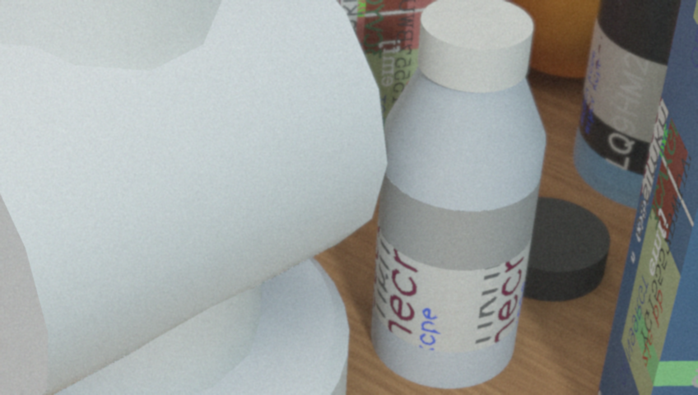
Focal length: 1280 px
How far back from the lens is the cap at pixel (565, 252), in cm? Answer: 42.5 cm
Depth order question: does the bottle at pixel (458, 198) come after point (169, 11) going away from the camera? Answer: Yep
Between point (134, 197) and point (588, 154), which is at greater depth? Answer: Point (588, 154)
